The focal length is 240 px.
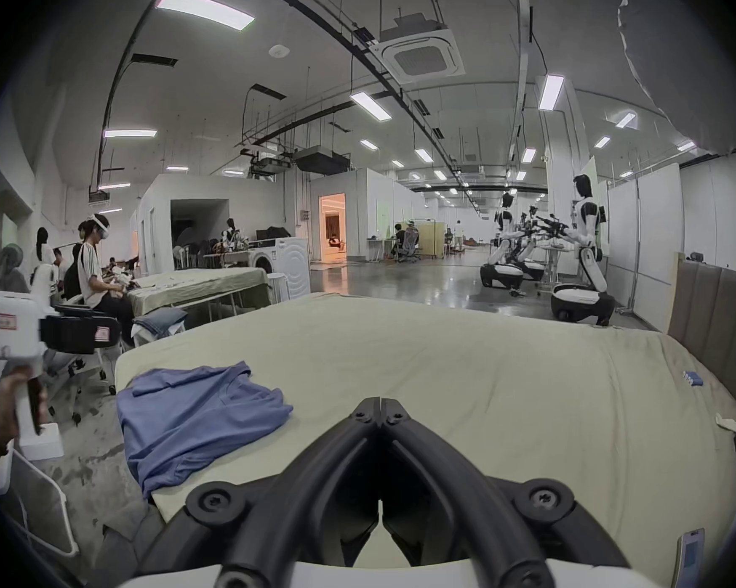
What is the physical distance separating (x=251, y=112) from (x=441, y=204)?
704.8 cm

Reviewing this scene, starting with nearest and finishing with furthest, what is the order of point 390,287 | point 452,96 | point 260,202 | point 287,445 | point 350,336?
1. point 287,445
2. point 350,336
3. point 390,287
4. point 452,96
5. point 260,202

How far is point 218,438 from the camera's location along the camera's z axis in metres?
0.286

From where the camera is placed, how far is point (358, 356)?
63.2 cm

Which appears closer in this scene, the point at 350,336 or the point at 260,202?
the point at 350,336

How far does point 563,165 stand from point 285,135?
8016mm

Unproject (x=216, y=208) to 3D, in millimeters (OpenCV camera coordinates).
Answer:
(-4761, -2686, 6273)

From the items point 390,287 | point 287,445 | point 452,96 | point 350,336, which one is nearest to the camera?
point 287,445

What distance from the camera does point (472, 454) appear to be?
0.935 ft

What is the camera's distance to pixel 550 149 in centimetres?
398.4

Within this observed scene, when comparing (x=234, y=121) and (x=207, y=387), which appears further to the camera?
(x=234, y=121)

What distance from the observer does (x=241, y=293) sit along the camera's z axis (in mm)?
2191

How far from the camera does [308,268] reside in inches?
124.40

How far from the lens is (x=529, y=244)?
406.6 centimetres

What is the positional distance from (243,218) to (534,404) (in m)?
7.935

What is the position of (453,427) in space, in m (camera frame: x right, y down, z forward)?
(0.144, 0.228, 0.350)

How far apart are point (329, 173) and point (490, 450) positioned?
28.093ft

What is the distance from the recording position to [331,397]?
455 mm

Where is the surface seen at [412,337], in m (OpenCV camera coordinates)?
(0.140, 0.138, 0.745)

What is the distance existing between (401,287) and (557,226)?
261.3cm

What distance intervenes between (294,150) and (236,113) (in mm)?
2362

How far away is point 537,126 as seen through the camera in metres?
4.651
